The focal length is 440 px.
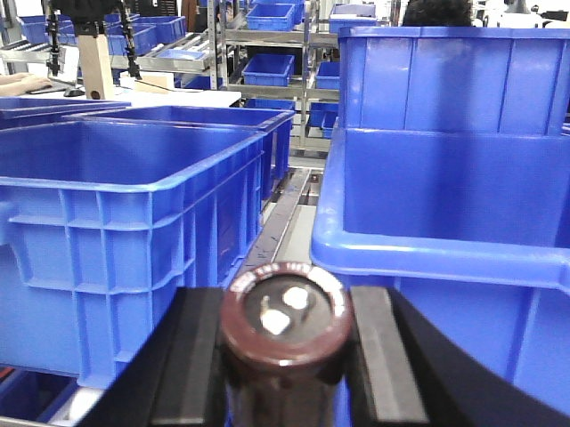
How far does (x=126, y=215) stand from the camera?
0.998 ft

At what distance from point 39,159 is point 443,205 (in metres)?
0.569

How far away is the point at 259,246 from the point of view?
605mm

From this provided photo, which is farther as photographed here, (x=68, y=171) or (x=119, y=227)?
(x=68, y=171)

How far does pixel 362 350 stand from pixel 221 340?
0.029 metres

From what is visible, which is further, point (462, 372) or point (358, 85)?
point (358, 85)

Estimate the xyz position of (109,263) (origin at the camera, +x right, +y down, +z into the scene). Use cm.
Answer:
(-12.4, 4.6, 31.2)

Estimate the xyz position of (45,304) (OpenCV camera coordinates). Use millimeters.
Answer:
(-179, 80, 332)

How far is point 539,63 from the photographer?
59.4 cm

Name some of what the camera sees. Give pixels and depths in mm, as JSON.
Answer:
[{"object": "cylindrical capacitor", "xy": [286, 325], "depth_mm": 93}, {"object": "metal rail", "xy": [280, 218], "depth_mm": 724}]

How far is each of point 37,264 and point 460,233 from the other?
0.546 metres

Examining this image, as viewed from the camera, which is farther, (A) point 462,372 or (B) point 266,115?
(B) point 266,115

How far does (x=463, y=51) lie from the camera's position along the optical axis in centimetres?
60.5

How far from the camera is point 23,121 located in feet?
2.491

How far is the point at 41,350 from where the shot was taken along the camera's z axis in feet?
1.136

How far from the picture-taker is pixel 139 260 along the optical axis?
31.5cm

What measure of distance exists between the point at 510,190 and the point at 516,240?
0.073m

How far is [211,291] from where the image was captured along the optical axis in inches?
4.19
